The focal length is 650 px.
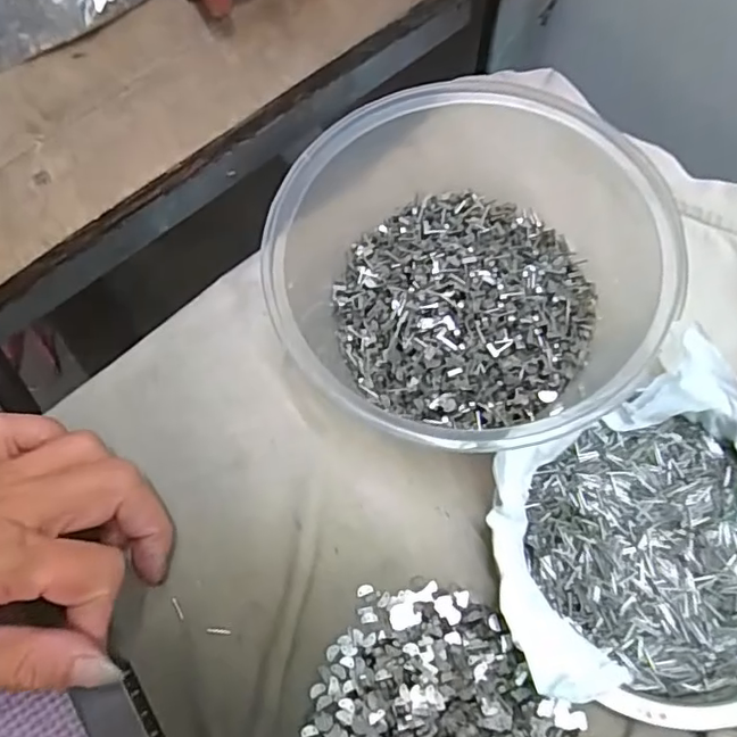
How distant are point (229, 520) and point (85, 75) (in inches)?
8.88

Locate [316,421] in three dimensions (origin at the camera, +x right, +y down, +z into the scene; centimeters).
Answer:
(-2.2, 2.3, 27.7)

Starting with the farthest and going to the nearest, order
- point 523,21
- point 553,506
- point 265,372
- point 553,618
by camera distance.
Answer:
point 523,21 → point 265,372 → point 553,506 → point 553,618

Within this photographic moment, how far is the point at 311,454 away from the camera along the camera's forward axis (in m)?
0.273

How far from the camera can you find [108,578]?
0.222m

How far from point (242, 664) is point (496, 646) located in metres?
0.096

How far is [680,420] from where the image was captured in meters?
0.266

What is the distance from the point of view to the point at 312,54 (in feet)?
1.004

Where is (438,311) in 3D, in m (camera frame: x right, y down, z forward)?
(0.028, -0.023, 0.259)

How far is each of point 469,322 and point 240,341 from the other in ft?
0.348

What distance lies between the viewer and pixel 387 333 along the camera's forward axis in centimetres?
27.0

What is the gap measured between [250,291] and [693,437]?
205 millimetres

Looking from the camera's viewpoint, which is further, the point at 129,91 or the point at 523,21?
the point at 523,21

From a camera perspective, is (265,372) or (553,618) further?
(265,372)

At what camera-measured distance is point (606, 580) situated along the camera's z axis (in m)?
0.250

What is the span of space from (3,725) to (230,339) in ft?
0.575

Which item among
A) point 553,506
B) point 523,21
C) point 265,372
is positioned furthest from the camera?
point 523,21

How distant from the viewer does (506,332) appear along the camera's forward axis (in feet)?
0.837

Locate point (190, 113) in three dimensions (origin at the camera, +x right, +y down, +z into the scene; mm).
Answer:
(-83, -120, 302)

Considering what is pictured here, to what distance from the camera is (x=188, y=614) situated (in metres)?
0.255

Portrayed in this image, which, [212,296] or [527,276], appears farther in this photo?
[212,296]

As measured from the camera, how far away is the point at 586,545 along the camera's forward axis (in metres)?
0.254

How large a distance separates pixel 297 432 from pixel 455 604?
9.4cm
